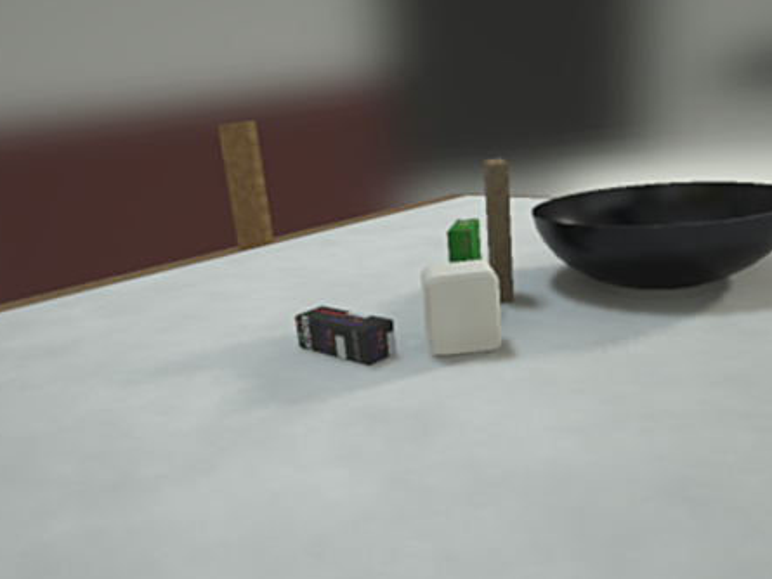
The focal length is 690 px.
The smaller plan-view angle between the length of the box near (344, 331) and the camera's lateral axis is 44°.
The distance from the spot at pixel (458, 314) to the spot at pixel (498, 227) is 9.6 centimetres.
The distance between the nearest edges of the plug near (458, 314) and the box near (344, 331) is 1.7 centimetres.
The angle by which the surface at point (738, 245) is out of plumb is 27°.
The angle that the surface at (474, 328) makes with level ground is 90°.
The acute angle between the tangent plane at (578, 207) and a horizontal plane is 71°.
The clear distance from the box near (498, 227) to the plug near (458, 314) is 4.4 centimetres.
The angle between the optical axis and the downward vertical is 75°.
